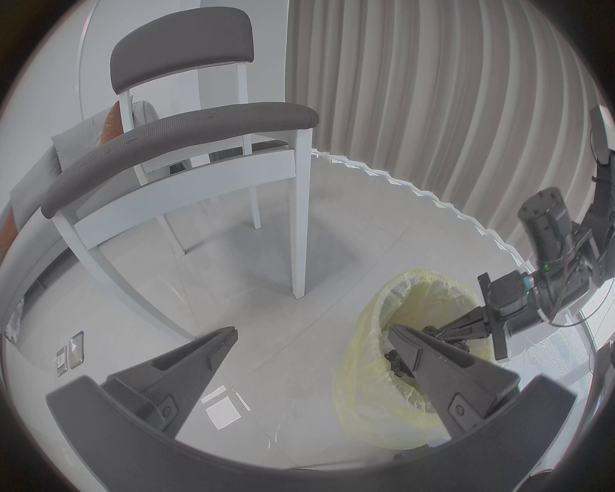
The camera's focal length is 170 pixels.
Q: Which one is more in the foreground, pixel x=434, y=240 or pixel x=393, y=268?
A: pixel x=393, y=268
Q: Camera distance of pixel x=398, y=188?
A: 113.1 cm
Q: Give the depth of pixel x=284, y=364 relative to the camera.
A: 35.5 cm
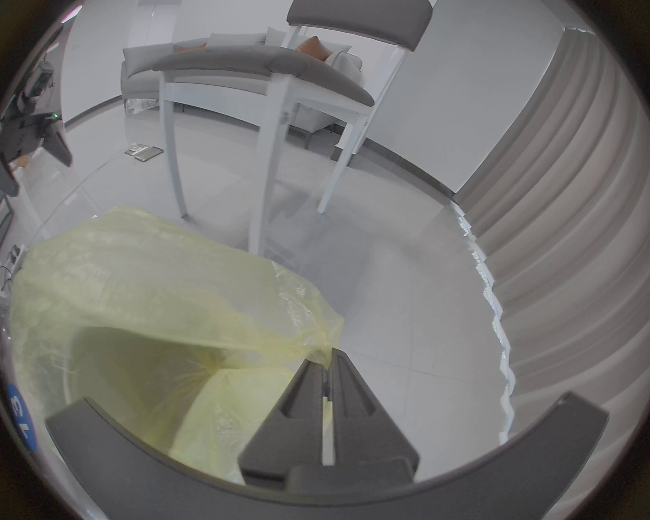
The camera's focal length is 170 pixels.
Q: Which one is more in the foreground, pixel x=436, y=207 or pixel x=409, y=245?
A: pixel x=409, y=245
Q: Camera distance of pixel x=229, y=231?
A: 50.6 cm
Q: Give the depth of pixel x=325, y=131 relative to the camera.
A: 152.2 cm
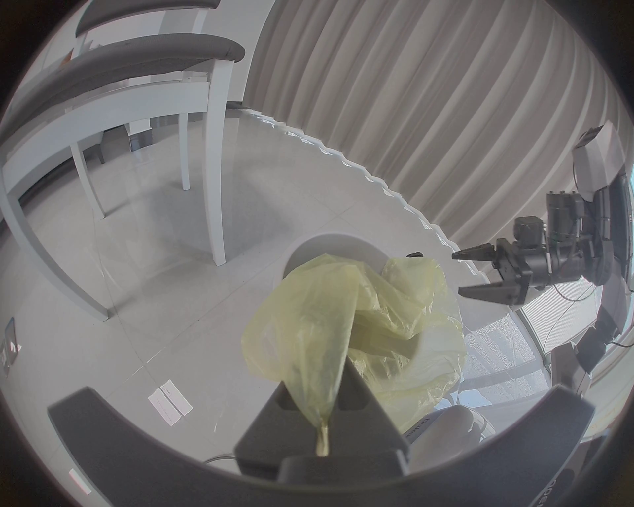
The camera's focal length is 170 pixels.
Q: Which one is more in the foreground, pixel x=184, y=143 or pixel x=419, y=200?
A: pixel x=184, y=143
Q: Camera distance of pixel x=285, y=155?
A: 99.2 cm
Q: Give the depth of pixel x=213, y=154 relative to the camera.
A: 21.8 cm
